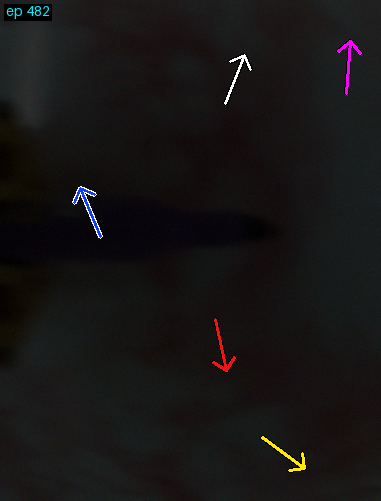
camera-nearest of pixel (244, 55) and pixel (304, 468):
pixel (244, 55)
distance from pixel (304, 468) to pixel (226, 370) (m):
0.076
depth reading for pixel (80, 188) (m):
0.094
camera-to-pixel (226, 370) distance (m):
0.103
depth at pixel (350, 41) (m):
0.075
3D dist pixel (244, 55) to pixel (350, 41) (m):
0.039
